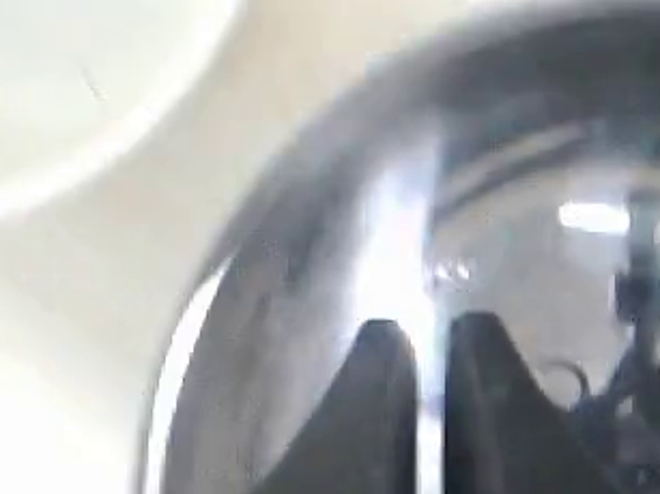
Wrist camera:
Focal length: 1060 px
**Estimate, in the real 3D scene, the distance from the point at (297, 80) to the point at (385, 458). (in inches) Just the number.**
6.1

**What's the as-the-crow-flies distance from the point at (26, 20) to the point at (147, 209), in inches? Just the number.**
2.1

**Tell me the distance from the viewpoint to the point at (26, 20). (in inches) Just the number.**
9.9

